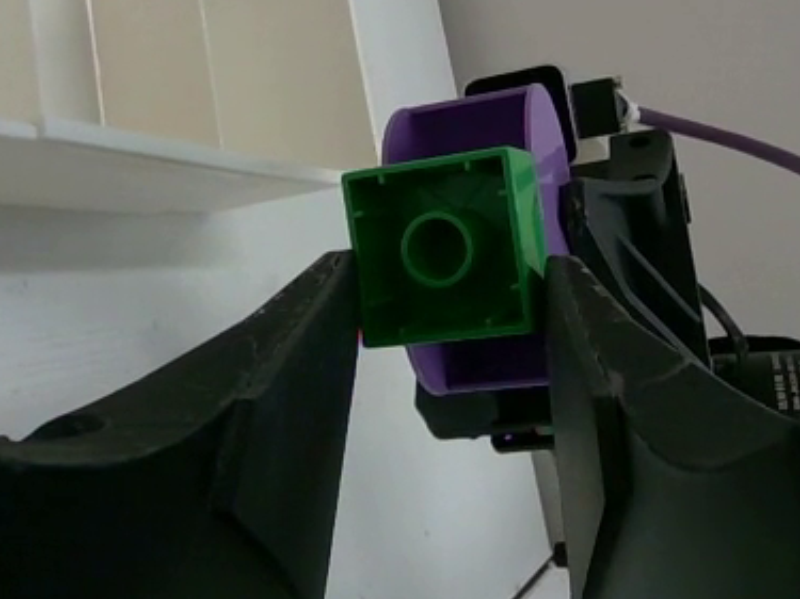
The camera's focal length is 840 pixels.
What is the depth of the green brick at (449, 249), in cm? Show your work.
True span ≈ 3.2 cm
Edge pixels: (437, 159), (461, 339)
Span in pixels = √((461 - 437)² + (339 - 159)²) = 182 px
Depth = focal length · true span / span in pixels = 840 · 3.2 / 182 = 14.8 cm
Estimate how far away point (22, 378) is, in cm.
30.8
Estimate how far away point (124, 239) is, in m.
0.371
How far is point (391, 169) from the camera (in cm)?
14.9
